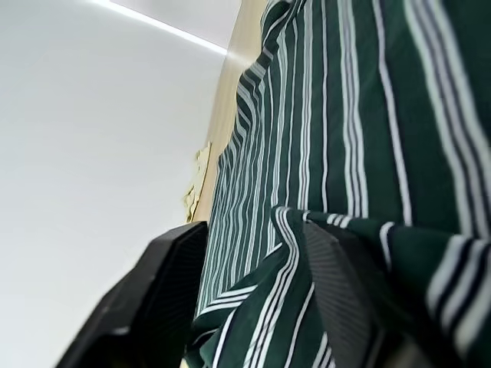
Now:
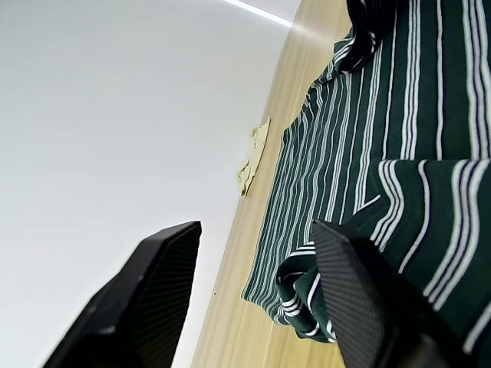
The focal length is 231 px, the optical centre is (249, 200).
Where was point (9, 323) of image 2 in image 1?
out of view
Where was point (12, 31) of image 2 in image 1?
out of view
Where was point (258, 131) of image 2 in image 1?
[201, 154]
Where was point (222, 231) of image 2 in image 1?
hidden
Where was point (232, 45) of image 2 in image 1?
[165, 70]
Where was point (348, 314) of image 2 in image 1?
on the gripper
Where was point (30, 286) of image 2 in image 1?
out of view
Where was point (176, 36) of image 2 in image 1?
[102, 59]
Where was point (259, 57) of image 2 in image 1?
[194, 82]
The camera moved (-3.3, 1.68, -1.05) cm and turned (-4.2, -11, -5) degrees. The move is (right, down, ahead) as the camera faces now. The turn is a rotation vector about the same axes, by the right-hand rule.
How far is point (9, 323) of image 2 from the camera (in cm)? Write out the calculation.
In image 1: out of view, so can't triangulate
Depth by eye ≈ 51.0 cm
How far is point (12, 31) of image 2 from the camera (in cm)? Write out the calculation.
In image 1: out of view, so can't triangulate
Depth by eye ≈ 65.7 cm
